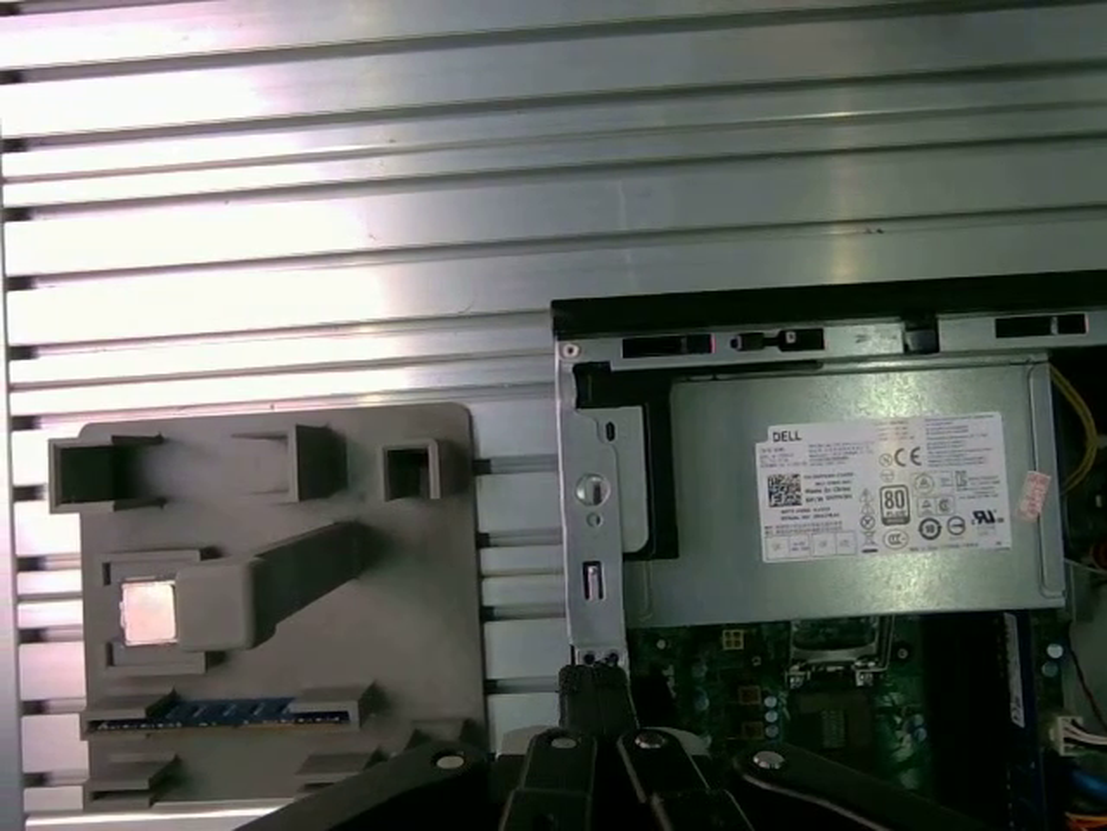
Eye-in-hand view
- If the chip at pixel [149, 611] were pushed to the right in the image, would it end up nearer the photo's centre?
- Yes
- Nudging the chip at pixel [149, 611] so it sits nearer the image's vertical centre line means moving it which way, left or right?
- Right
